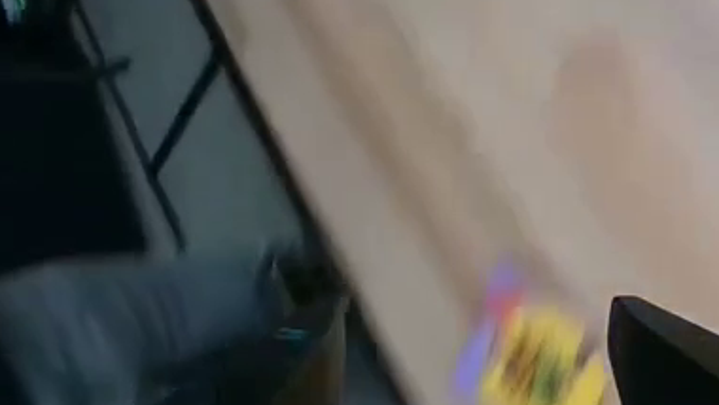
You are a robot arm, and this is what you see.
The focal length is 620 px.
Input: I want to know how far the point at [625, 192] is from the camera. Use centimetres.
Output: 27 cm
Input: Could you estimate how far the point at [704, 222] is from the camera in centimetres?
Output: 25 cm
Input: Judging from the image, how far is the point at [608, 207] from the point at [602, 82] in centimetres?
Output: 6 cm
Input: Is the point at [642, 345] or the point at [608, 207] the nearer one?
Output: the point at [642, 345]
Input: depth from camera for the point at [479, 375]
Use centimetres.
Output: 34 cm
